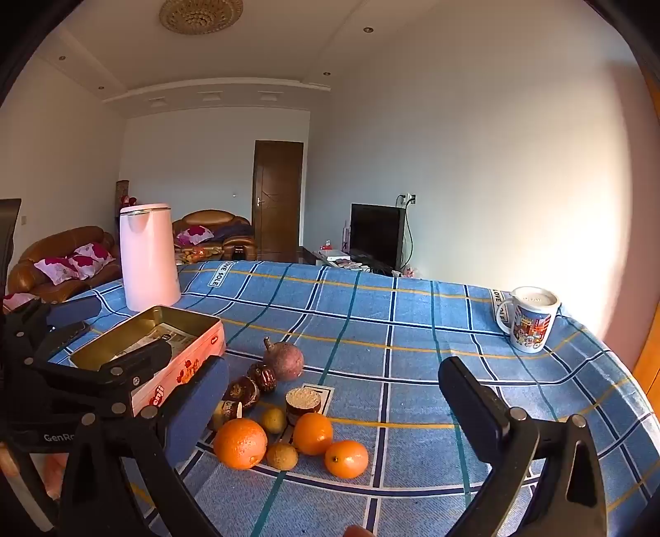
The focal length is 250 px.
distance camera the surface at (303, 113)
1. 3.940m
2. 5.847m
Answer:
1
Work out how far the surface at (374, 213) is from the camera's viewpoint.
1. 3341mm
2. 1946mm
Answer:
2
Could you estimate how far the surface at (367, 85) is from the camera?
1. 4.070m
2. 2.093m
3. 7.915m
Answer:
2
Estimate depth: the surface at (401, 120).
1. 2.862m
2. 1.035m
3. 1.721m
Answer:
3
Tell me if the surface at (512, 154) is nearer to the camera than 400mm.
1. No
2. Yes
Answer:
1
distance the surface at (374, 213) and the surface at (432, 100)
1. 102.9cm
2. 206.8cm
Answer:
1
